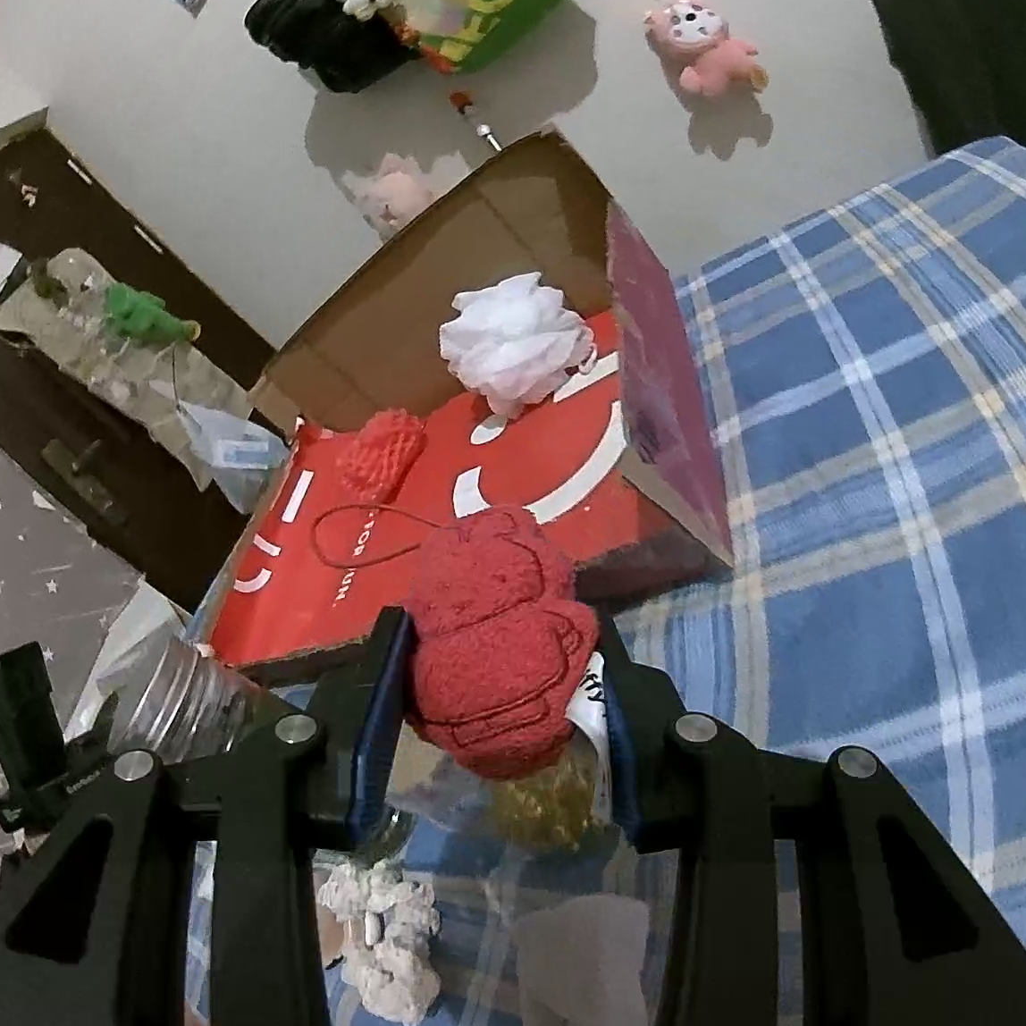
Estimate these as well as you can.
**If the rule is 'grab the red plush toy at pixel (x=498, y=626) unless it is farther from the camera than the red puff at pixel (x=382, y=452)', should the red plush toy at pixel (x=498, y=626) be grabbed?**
yes

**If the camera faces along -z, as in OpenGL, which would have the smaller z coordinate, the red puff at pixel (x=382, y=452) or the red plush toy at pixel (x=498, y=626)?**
the red puff

